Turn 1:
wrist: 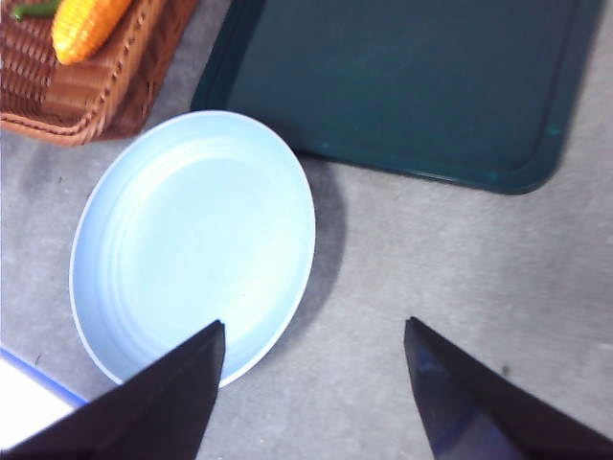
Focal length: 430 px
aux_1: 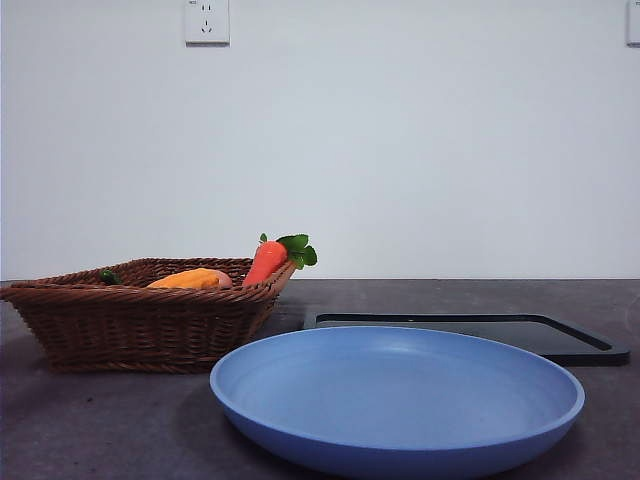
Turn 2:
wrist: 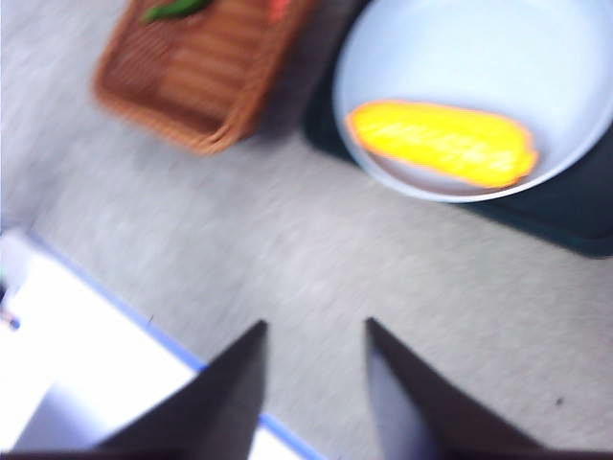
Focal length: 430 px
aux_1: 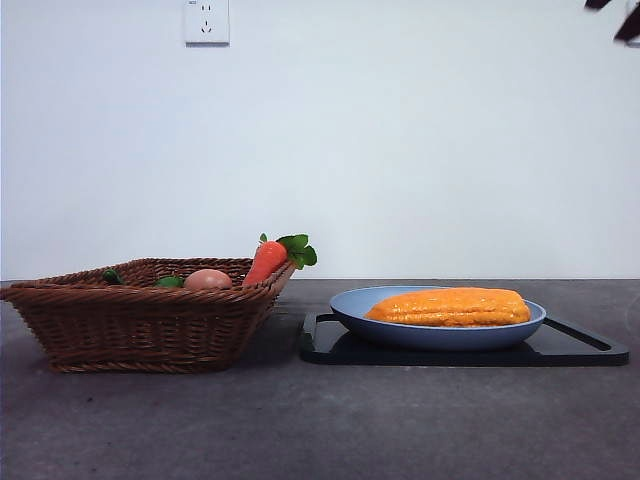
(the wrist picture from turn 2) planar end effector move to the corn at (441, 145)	right: 88 mm / up: 17 mm
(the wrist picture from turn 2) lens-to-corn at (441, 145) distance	301 mm
